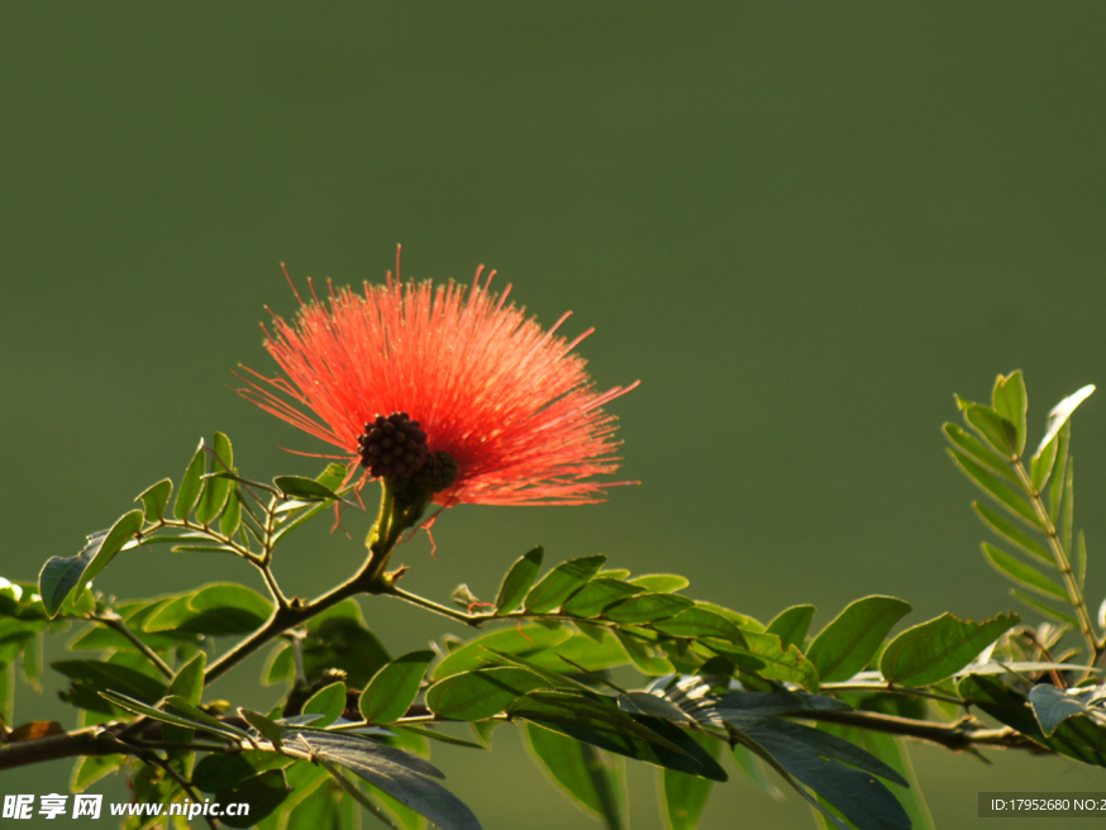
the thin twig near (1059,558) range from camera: 204 millimeters
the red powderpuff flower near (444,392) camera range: 186 millimeters
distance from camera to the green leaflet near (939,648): 178 millimeters
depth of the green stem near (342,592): 174 millimeters
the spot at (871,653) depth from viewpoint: 182 millimeters
